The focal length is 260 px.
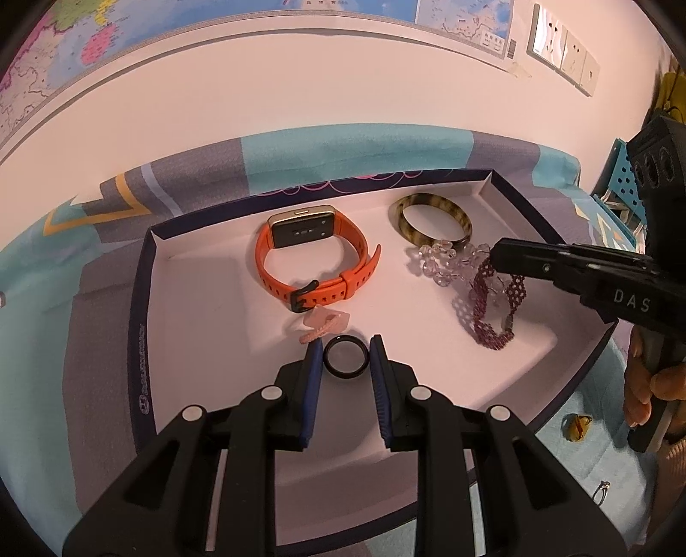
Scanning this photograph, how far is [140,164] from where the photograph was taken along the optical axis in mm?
168

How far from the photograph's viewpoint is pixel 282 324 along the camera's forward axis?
137 mm

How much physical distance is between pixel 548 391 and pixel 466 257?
0.11 meters

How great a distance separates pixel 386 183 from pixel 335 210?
54mm

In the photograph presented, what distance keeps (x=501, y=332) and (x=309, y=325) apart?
117mm

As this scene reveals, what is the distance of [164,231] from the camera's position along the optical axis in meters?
0.14

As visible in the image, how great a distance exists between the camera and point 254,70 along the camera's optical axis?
0.507 ft

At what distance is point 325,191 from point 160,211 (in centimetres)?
15.5

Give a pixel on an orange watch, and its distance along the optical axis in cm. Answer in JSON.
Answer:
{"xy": [313, 262], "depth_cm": 16.4}

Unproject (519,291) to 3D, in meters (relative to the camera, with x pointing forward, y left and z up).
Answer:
(0.147, -0.116, -0.010)

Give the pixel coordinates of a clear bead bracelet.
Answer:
(442, 262)

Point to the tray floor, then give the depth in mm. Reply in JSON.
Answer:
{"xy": [493, 317], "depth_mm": 149}

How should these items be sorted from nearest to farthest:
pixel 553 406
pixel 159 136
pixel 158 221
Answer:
pixel 553 406 → pixel 159 136 → pixel 158 221

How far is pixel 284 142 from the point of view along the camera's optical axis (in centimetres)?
20.0

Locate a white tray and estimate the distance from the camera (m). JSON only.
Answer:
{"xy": [206, 300], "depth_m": 0.141}

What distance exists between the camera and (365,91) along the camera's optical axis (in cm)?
20.0

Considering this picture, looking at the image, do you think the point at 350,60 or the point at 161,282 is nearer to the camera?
the point at 161,282

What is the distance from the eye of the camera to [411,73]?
195 millimetres

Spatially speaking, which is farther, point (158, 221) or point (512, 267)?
point (158, 221)

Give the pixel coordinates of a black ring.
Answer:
(345, 362)

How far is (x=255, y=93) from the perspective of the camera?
0.17 meters

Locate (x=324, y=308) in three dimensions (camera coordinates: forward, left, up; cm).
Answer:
(14.0, 1.1, -1.7)

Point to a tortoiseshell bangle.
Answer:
(431, 219)
